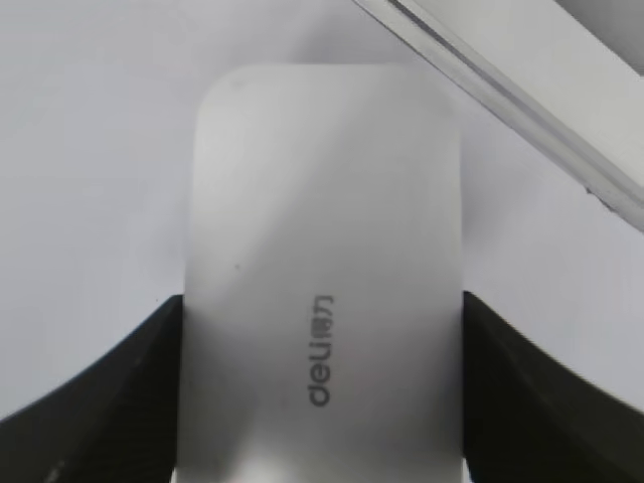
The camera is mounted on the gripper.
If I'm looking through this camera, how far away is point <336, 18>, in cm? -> 24.8 cm.
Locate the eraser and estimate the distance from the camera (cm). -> <322, 201>, 10.5 cm
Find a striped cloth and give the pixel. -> Not found.
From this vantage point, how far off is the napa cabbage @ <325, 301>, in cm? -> Not in view.
